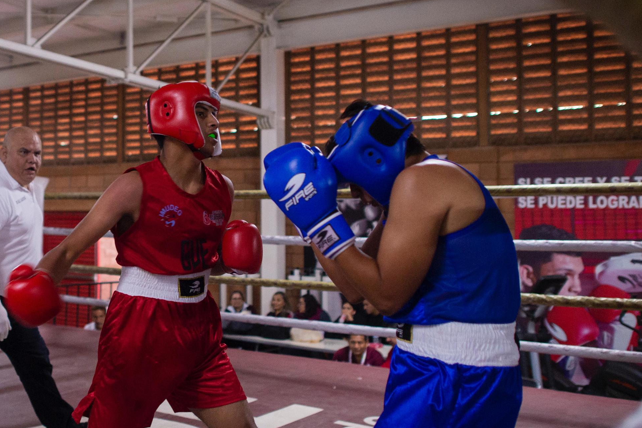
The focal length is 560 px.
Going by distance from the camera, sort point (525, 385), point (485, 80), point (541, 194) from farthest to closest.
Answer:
point (485, 80), point (525, 385), point (541, 194)

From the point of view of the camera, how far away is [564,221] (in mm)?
5923

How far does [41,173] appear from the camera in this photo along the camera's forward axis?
927 cm

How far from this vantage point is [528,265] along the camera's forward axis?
6.02 m

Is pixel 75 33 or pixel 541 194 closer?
pixel 541 194

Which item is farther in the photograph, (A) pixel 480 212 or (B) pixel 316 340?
(B) pixel 316 340

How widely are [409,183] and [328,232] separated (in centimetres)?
18

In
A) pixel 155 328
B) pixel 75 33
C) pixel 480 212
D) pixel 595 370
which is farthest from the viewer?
pixel 75 33

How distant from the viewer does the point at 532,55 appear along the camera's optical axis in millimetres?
6048

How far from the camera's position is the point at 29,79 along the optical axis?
9.14 metres

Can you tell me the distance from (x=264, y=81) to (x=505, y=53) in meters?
2.97

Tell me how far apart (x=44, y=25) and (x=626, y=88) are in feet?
24.3

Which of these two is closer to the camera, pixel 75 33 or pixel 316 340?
pixel 316 340

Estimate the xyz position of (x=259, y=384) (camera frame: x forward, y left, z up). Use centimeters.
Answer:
(264, 29, -80)

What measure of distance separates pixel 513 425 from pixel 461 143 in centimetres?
554

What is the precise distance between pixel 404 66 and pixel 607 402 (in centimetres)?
501

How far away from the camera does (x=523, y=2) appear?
5.90 m

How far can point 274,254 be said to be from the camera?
23.7ft

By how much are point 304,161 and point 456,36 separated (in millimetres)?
5779

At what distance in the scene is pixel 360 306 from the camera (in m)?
5.96

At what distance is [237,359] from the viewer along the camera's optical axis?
3086 mm

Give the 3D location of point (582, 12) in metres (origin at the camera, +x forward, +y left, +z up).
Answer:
(0.30, -0.14, 0.11)

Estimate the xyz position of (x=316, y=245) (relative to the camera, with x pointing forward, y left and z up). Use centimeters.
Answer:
(115, 1, -6)
